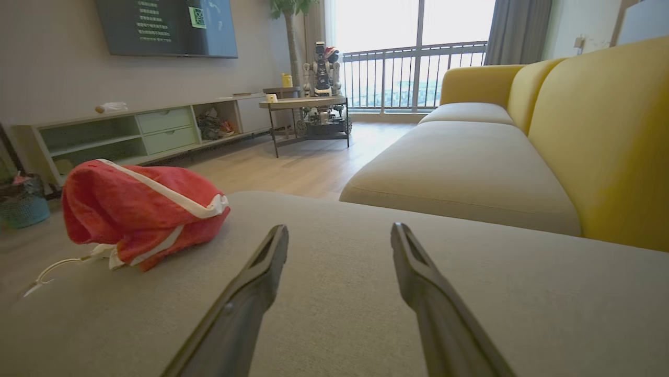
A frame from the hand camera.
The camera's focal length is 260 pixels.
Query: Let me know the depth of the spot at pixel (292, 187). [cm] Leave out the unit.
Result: 168
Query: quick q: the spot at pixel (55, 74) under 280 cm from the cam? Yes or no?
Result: Yes
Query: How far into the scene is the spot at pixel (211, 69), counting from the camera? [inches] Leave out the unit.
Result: 105
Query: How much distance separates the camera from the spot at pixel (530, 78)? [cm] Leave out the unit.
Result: 146
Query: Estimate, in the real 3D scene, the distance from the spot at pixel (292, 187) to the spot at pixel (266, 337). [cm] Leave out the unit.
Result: 147
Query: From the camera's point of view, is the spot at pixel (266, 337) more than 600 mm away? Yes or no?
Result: No
